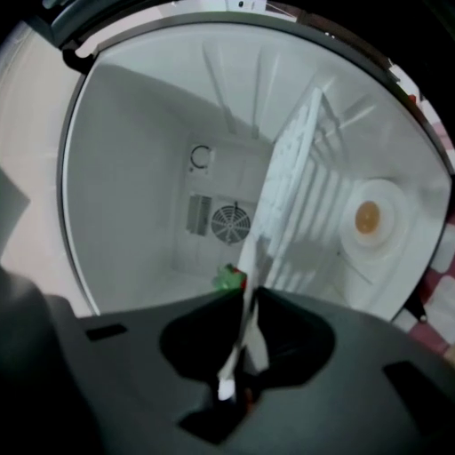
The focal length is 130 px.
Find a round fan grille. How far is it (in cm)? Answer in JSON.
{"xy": [231, 221], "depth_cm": 27.0}
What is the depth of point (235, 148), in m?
0.240
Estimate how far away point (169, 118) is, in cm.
16.0
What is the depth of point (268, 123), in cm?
15.2
